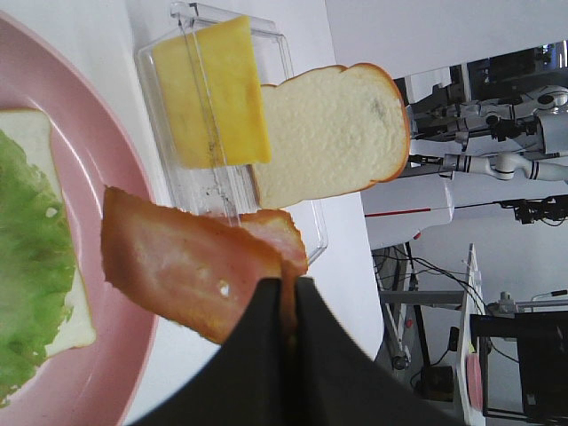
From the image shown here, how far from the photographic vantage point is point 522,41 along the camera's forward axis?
55.4cm

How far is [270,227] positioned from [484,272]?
3.161m

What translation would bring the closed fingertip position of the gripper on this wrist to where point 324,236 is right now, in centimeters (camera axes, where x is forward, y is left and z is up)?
(27.1, -3.8, -0.7)

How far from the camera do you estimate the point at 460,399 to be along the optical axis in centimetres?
149.0

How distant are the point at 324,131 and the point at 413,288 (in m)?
3.097

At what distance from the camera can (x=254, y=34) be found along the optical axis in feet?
1.096

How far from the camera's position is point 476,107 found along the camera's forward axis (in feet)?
6.577

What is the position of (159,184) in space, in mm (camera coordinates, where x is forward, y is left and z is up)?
(287, 81, 6)

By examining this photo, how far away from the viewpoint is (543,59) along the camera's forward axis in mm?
2852

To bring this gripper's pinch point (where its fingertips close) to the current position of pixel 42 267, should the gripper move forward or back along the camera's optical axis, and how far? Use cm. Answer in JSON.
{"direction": "forward", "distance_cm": 5.6}

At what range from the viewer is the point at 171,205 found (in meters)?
0.294

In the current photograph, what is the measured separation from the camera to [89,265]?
0.721 feet

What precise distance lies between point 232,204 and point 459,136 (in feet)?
5.098

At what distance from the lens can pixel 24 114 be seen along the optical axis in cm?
18.6

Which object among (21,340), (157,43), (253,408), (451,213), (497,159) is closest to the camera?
(253,408)

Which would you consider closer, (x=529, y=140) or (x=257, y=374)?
(x=257, y=374)

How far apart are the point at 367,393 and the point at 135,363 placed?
0.588ft

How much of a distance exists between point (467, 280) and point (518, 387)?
19.70 inches

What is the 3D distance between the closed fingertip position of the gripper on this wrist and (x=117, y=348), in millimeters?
136

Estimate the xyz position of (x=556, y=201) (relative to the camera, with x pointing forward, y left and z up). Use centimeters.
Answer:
(172.1, -106.8, -2.9)

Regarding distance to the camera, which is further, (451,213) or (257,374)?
(451,213)

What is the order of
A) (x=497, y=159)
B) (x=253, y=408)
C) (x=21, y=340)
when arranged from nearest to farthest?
1. (x=253, y=408)
2. (x=21, y=340)
3. (x=497, y=159)

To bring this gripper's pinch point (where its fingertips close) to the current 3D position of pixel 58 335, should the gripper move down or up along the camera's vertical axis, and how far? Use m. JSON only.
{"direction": "down", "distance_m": 0.028}

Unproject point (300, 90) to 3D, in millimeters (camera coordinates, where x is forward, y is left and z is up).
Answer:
(348, -14, 81)

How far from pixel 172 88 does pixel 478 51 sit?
1.496ft

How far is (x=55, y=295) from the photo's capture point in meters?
0.182

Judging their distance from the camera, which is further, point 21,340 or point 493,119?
point 493,119
